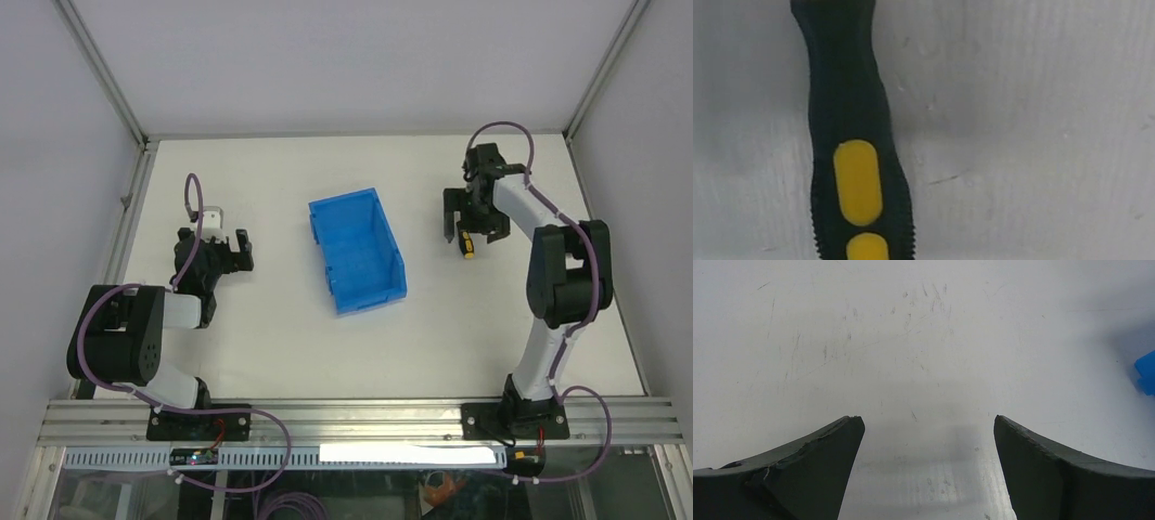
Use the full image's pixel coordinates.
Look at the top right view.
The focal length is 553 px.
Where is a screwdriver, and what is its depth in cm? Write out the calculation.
Location: (855, 191)
Opposite edges: (808, 111), (887, 103)
Apparent size = √((887 − 808)² + (111 − 103)²) = 79 px
Real size ≈ 2.1 cm
Distance from the camera = focal length × real size ÷ apparent size = 553 × 2.1 ÷ 79 = 14.7 cm
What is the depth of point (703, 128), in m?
0.17
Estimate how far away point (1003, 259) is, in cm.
20.5
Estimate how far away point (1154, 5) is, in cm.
15.0
